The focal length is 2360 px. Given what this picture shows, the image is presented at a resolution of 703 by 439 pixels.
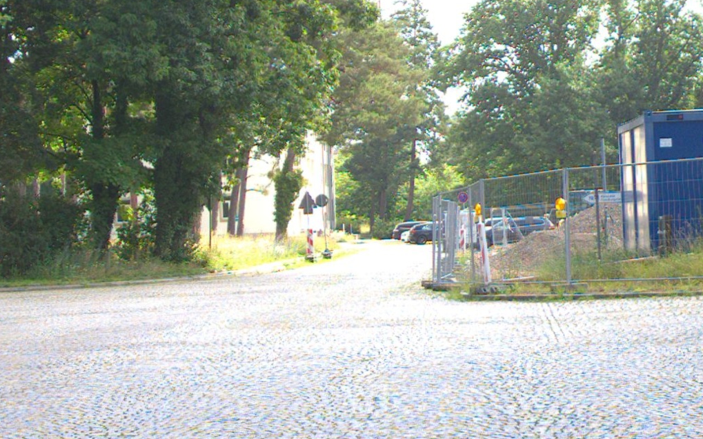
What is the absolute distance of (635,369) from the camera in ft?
74.1

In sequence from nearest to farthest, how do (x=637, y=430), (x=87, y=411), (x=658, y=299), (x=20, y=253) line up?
(x=637, y=430) → (x=87, y=411) → (x=658, y=299) → (x=20, y=253)

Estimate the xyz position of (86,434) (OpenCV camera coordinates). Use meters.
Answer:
(-1.84, 1.49, 16.49)

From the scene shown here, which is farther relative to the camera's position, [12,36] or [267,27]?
[267,27]

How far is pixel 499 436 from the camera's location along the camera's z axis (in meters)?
15.8

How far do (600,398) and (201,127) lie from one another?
57.6 meters

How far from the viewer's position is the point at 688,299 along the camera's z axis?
3480 centimetres

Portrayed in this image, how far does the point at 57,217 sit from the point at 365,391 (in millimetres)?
54026

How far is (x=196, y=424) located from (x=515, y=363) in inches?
275

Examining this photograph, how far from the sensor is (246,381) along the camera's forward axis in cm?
2154

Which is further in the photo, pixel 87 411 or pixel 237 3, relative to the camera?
pixel 237 3

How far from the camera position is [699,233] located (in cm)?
4175

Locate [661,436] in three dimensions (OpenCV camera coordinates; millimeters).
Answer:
(2086, 1451, 15823)

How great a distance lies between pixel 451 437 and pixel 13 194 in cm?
5717

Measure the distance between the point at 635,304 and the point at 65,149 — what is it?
4034 centimetres

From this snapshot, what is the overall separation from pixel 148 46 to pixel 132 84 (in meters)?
7.53

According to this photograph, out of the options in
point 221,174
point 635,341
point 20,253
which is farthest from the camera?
point 221,174

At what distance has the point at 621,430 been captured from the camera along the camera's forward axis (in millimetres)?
16258

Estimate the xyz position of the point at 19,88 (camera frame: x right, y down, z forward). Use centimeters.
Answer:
(-1007, -395, 7239)

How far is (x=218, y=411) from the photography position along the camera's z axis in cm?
1840

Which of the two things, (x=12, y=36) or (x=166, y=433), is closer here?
(x=166, y=433)

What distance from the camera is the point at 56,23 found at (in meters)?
73.1

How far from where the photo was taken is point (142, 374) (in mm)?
23179
